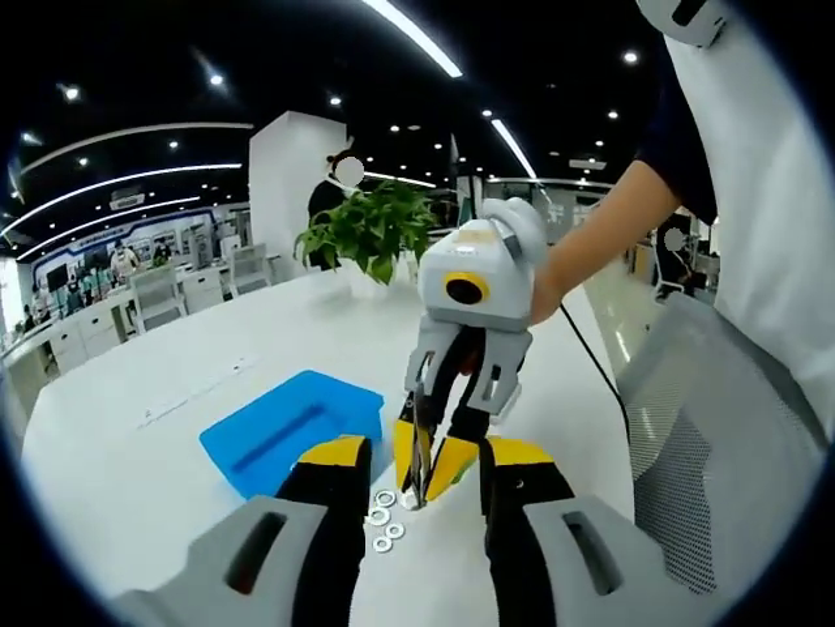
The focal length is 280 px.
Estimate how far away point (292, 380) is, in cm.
29.0
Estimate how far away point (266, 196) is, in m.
2.75
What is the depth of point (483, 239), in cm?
15.5
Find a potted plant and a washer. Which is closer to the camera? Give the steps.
Potted plant: pixel (381, 222), depth ≈ 62.0 cm
Washer: pixel (379, 516), depth ≈ 17.9 cm
Depths: 17.9 < 62.0
Closer to the camera: washer
